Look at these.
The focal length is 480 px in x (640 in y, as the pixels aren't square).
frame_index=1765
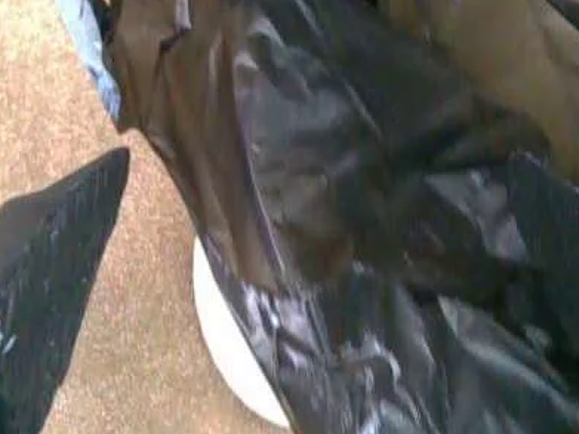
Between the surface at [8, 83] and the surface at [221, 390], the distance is 280 mm.
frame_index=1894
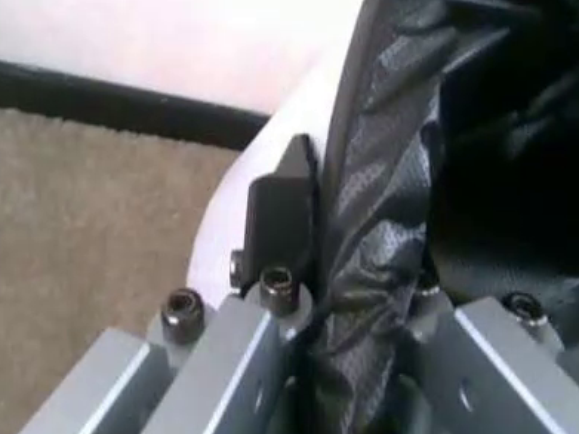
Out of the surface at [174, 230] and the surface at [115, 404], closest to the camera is the surface at [115, 404].
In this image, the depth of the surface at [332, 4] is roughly 496 mm.
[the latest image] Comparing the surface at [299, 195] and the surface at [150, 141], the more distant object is the surface at [150, 141].
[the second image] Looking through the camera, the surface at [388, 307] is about 92 mm away.
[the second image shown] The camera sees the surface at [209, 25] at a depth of 486 mm.
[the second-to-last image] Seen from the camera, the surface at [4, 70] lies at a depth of 418 mm.
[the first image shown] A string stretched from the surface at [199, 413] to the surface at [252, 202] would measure 274 mm.
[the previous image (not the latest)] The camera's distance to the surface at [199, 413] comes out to 409 mm.
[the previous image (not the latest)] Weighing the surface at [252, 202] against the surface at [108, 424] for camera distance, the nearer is the surface at [252, 202].
